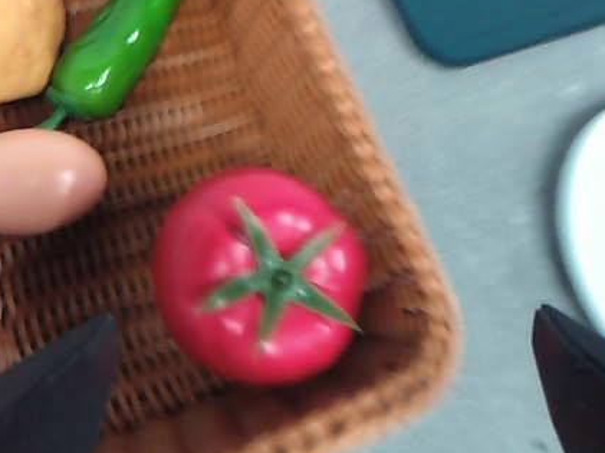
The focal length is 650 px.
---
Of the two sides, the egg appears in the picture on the left.
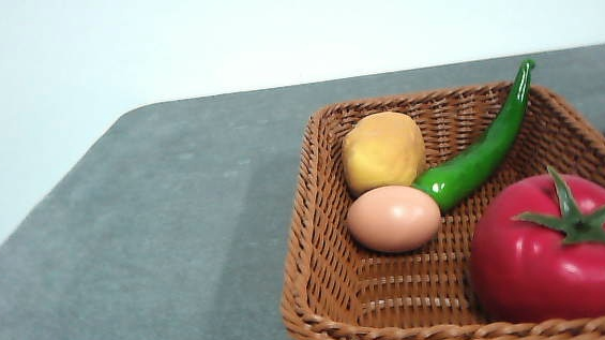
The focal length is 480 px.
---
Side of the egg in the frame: right.
